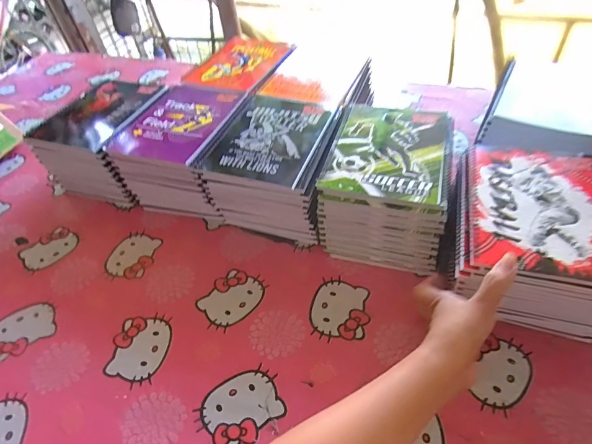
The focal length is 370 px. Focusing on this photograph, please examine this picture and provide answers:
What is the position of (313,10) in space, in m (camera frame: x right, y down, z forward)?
(0.082, -0.981, 1.717)

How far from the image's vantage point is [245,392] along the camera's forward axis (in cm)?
41.6

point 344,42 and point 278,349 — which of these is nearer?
point 278,349

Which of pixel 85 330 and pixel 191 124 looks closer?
pixel 85 330

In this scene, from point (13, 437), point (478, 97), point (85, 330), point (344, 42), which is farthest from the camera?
point (344, 42)

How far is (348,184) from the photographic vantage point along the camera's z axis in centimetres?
46.2

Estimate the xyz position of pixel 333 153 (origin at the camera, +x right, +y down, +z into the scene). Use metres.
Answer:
(0.051, -0.093, 0.505)

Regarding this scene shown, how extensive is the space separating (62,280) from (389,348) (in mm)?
469

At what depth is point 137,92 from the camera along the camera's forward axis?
66.4cm

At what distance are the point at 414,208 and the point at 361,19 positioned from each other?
1571 mm

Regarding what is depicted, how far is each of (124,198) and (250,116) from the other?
9.95 inches

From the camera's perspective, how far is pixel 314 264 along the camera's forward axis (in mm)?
526

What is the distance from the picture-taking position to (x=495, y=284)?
0.330 metres

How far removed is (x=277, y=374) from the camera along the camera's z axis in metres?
0.426

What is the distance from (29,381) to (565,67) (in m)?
1.586

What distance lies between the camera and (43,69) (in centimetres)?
112.9

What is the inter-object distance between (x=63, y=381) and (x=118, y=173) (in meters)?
0.304

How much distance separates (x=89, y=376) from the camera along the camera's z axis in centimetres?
44.3

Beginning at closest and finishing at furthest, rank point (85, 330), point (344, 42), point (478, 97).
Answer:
1. point (85, 330)
2. point (478, 97)
3. point (344, 42)

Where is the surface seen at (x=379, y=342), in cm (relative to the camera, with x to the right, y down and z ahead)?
(9.9, 14.3, 43.6)

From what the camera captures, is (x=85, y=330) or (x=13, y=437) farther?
(x=85, y=330)

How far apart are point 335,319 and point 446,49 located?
1.316 metres

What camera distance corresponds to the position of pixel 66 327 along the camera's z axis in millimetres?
493
